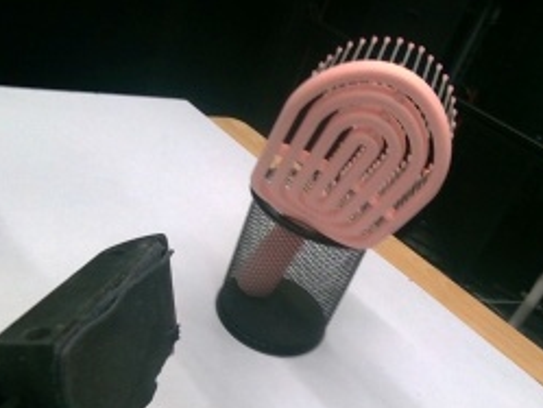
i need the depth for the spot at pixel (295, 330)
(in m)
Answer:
0.312
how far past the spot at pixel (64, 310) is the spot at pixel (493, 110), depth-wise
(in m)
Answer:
1.671
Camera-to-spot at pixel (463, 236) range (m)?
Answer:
1.775
